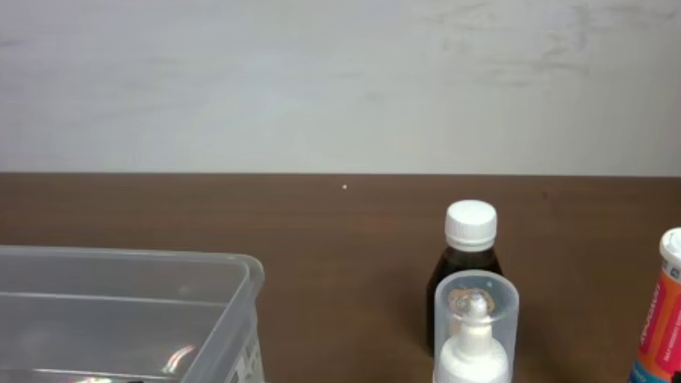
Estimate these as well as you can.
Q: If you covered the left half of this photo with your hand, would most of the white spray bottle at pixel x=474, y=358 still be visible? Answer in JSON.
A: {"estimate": "yes"}
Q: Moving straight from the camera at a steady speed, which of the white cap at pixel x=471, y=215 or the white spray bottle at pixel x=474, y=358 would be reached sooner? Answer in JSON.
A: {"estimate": "the white spray bottle"}
